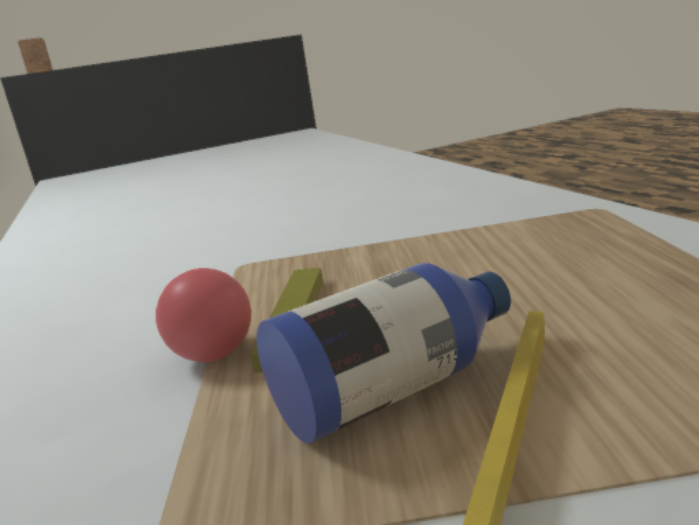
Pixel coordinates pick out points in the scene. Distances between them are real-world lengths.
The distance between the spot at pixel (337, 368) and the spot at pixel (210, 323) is 0.13 metres.
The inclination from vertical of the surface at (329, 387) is 12 degrees.
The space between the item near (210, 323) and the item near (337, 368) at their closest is 0.06 metres.
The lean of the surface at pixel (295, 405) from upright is 0 degrees.
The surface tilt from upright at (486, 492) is 90 degrees.
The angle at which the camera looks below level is 20 degrees.
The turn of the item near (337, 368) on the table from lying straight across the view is 31 degrees.
